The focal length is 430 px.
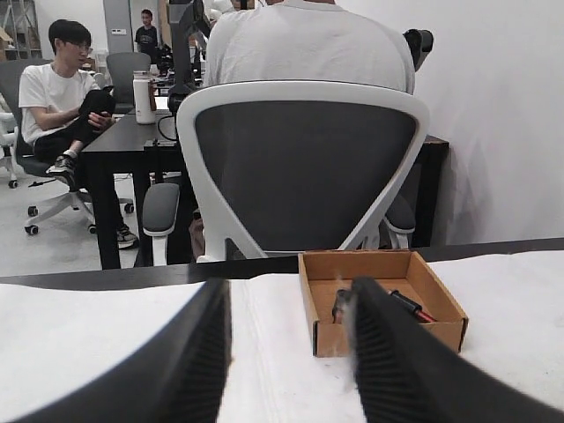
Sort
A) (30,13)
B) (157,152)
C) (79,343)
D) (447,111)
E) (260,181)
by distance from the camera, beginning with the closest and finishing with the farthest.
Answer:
(79,343) < (260,181) < (157,152) < (447,111) < (30,13)

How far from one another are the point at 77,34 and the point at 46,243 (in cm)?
111.9

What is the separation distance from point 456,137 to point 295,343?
47.81 inches

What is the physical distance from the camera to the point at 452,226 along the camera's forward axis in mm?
1544

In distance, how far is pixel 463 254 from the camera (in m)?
0.654

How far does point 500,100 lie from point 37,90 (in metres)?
1.934

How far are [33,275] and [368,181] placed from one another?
0.558 m

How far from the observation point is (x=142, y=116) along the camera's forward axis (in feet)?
5.673

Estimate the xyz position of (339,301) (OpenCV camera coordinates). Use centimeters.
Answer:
(6.4, 12.4, 49.4)

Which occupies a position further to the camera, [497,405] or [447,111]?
[447,111]

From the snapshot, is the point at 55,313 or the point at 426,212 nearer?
the point at 55,313

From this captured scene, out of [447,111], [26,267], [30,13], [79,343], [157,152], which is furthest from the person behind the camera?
[30,13]

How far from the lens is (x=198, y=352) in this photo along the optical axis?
8.6 cm

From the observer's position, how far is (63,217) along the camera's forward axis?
273.4cm

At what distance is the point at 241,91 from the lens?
26.78 inches

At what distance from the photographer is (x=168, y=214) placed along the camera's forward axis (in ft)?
3.287

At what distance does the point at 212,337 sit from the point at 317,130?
653 millimetres

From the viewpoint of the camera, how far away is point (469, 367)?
7.6 centimetres

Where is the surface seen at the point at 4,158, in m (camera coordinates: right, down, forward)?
(-2.095, -0.260, 3.314)

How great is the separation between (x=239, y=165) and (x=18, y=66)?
1.941m

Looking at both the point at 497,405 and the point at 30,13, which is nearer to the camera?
the point at 497,405

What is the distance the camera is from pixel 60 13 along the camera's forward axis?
13.981 feet

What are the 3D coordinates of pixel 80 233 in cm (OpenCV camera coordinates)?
(-115.6, 23.1, 250.7)
